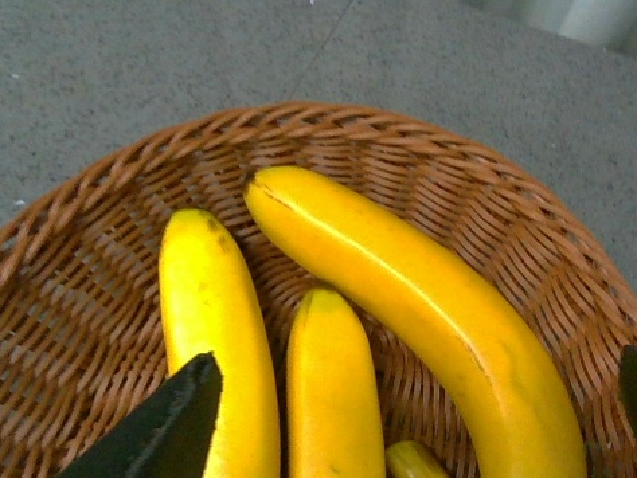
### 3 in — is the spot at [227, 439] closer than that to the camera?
No

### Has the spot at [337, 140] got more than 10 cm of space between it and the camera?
Yes

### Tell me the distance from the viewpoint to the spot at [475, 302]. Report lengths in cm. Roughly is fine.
21 cm

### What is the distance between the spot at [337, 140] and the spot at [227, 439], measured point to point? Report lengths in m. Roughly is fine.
0.13 m

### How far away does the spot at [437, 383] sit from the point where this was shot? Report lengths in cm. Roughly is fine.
23 cm

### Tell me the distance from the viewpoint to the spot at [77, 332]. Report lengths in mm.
223 mm

